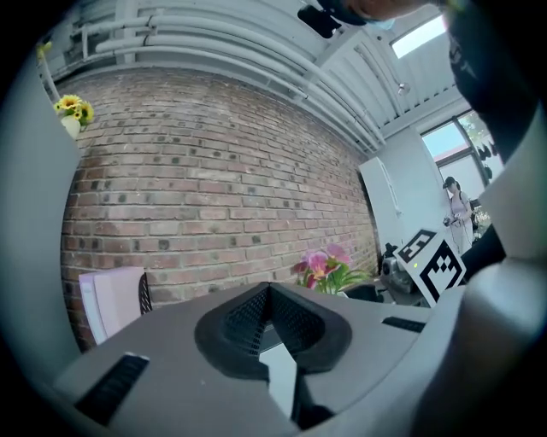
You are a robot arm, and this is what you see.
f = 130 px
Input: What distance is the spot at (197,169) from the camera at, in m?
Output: 0.50 meters
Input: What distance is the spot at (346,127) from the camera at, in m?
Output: 1.49 meters
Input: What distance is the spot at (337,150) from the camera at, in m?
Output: 1.33 meters
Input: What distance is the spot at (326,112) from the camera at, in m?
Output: 1.24 meters
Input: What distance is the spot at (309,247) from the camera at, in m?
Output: 0.72 meters
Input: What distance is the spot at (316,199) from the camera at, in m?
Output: 0.86 meters
